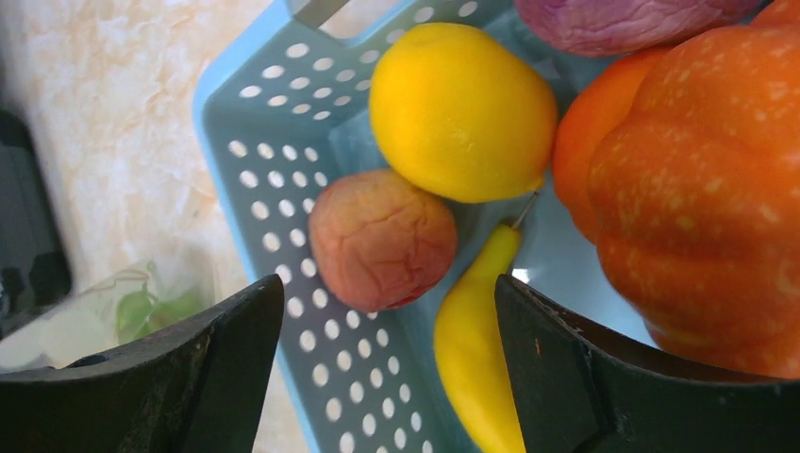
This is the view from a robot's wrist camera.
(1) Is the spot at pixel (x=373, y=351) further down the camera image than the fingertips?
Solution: Yes.
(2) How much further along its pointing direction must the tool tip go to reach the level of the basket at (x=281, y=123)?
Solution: 0.090 meters.
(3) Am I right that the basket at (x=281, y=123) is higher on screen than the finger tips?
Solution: Yes.
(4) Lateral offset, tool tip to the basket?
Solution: Left by 0.054 meters.
